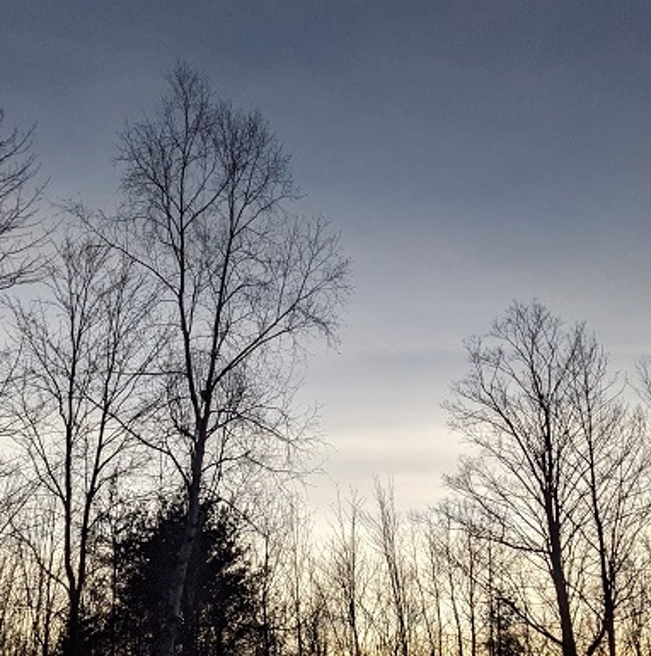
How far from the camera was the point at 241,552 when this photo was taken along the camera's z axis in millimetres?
29467

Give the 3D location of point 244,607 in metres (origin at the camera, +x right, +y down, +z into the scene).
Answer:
(-3.34, 11.39, 31.23)

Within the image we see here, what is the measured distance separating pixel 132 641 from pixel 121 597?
2280 mm

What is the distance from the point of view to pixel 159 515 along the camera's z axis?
23.6 meters

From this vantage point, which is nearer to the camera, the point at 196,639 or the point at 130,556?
the point at 130,556

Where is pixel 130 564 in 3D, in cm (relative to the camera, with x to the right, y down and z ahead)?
(-671, 808, 2594)

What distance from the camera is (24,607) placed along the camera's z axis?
25278 millimetres

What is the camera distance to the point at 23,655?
2236cm

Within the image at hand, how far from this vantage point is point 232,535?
2768cm

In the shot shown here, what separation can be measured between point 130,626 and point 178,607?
570 inches

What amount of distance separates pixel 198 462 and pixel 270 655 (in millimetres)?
23100

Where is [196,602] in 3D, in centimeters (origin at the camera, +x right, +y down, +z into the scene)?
(-423, 894, 2490)

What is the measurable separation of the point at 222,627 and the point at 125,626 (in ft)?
18.9

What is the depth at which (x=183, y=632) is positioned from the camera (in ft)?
83.7

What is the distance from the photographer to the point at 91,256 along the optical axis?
67.4ft

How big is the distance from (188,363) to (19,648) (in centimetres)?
1331

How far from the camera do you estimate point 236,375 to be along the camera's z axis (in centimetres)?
1546

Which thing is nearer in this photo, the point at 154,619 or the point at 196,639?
the point at 154,619

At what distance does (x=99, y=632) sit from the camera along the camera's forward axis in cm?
2368

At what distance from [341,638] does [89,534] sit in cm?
1949
